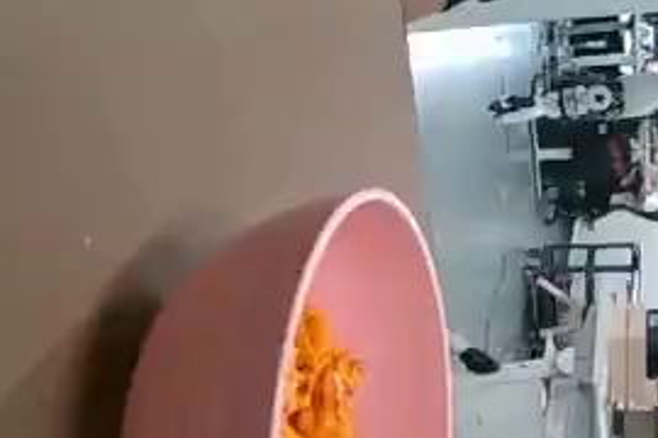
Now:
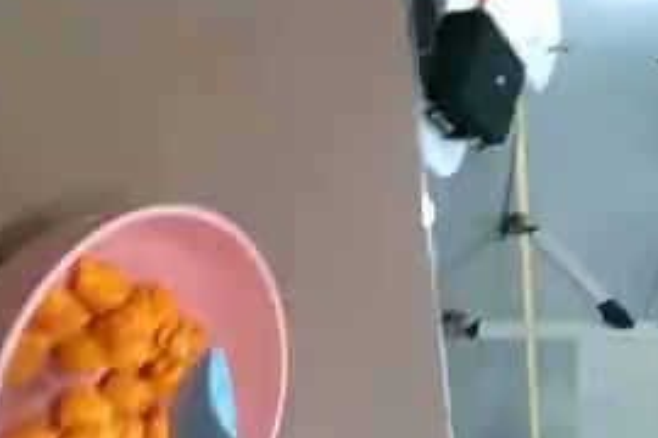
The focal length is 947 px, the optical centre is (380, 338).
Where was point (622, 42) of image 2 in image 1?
[434, 100]
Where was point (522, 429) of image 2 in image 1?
out of view
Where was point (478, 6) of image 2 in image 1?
hidden
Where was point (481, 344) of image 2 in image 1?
hidden
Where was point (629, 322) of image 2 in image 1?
[493, 366]
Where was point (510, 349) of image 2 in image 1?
hidden
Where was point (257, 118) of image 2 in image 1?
[321, 121]
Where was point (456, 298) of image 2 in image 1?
hidden
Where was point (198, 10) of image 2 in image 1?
out of view
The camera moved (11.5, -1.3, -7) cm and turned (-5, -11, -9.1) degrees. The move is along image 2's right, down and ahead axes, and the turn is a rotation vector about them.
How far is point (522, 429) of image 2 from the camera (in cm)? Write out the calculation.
Match in image 1: out of view, so can't triangulate
Depth: about 318.0 cm
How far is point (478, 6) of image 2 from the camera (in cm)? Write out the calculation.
Match in image 1: hidden, so can't triangulate
Depth: about 201.0 cm
